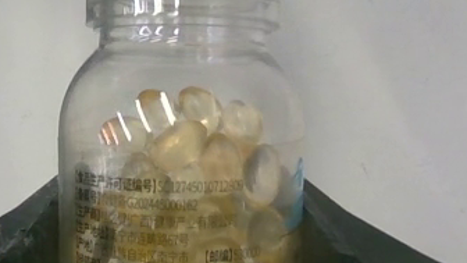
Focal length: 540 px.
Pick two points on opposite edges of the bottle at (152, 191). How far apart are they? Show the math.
Real size ≈ 4.7 cm
Opposite edges: (60, 191), (300, 191)
Size in the image = 300 - 60 = 240 px
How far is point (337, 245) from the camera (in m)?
0.092
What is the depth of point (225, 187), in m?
0.093
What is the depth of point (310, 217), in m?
0.107
